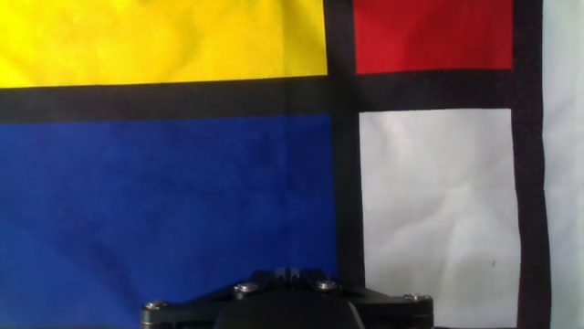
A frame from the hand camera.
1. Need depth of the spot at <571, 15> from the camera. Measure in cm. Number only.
27.4
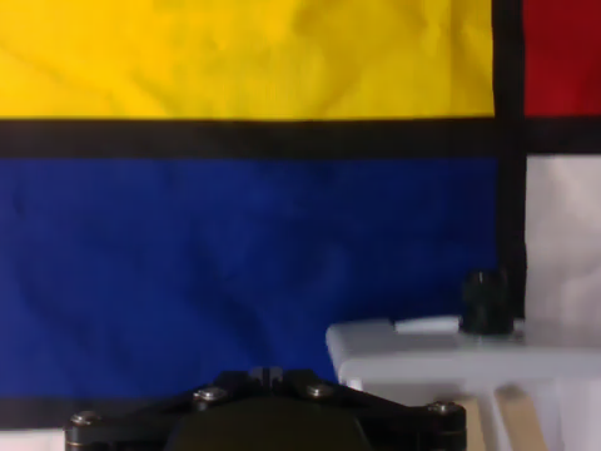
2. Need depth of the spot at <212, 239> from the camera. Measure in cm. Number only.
37.7
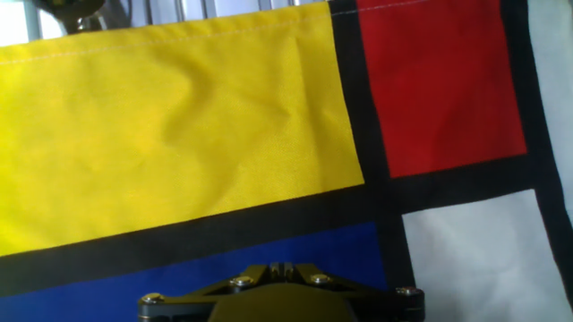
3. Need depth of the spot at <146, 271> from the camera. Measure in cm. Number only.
27.4
